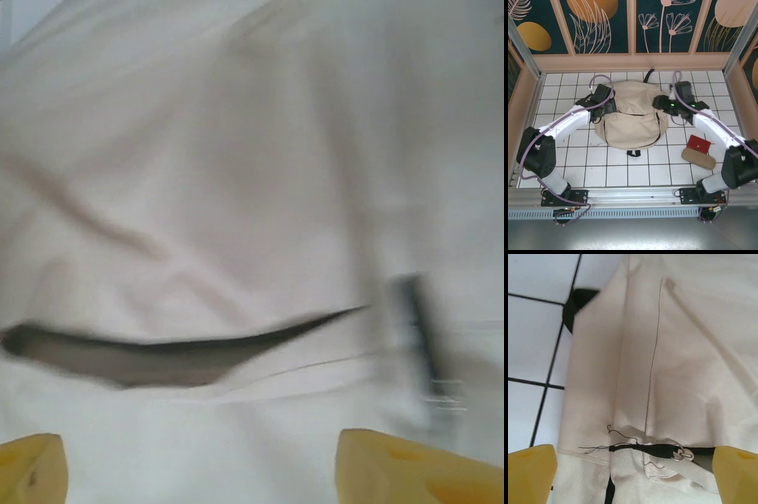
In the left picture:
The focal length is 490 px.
Please give the horizontal and the vertical move that line up the jaws with the bag seen at x=202, y=163. I need it in centimetres. Just the number. Count right and down as positive. Answer: (0.4, -1.8)
Robot, how far forward along the gripper's axis is the slit seen at x=166, y=353 from your fingertips? I need it in centimetres. Just the number. Answer: 13.6
Would a move to the left bring the gripper in line with the slit seen at x=166, y=353? Answer yes or no. Answer: Yes
Give me the range from the camera to the bag seen at x=202, y=163. I need it in centimetres. Just the number. Answer: 23.3
